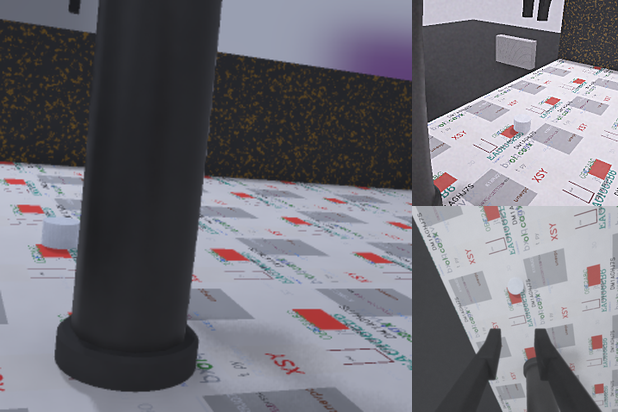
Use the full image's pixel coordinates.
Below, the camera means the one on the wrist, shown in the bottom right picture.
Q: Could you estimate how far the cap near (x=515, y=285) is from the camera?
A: It's roughly 30.2 centimetres from the lens.
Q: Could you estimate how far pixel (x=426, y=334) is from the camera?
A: It's roughly 120.6 centimetres from the lens.
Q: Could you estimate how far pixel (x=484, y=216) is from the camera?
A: It's roughly 27.6 centimetres from the lens.
